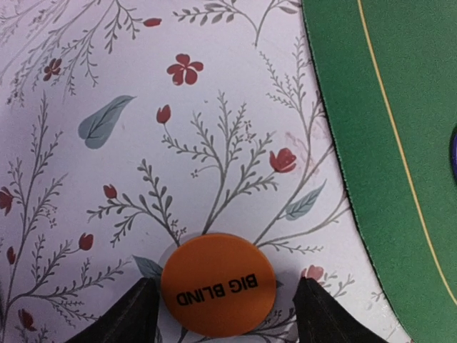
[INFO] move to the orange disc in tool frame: 0.004 m left, then 0.004 m up, then 0.001 m back
